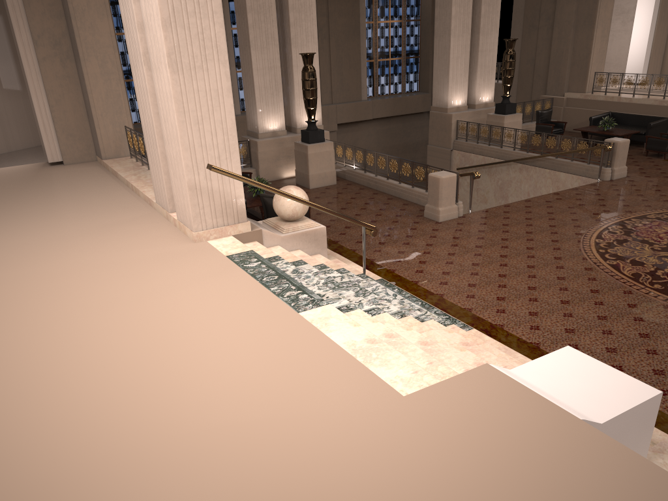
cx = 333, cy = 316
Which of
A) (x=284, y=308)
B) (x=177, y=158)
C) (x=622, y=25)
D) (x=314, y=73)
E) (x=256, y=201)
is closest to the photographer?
(x=284, y=308)

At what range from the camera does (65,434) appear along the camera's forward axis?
3698 millimetres

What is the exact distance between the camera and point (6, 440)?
367 cm

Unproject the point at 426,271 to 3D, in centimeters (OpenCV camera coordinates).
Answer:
(135, -66, 841)

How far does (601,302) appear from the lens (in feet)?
23.7

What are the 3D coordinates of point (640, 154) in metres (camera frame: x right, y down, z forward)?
(7.82, -4.12, 14.65)

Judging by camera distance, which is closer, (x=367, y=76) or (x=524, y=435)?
(x=524, y=435)

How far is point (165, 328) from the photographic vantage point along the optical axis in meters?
4.99

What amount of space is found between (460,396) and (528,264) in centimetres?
516

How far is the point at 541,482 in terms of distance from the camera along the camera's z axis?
3.13 meters

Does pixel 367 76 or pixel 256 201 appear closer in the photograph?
pixel 256 201

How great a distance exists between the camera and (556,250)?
8.93m

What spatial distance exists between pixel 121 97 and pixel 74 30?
133 centimetres

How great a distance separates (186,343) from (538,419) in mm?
2768

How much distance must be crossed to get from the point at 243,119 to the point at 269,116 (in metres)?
6.68

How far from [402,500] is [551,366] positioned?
6.57ft

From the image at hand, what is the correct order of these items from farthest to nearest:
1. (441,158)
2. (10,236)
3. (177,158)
(441,158) > (10,236) > (177,158)

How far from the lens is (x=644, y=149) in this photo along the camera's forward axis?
1520 centimetres

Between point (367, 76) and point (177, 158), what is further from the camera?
point (367, 76)

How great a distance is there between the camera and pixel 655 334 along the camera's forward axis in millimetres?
6453

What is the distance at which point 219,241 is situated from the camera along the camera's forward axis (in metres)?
7.01

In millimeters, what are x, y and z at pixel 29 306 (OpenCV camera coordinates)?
(-2924, -92, 5523)

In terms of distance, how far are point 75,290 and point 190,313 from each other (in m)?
1.46
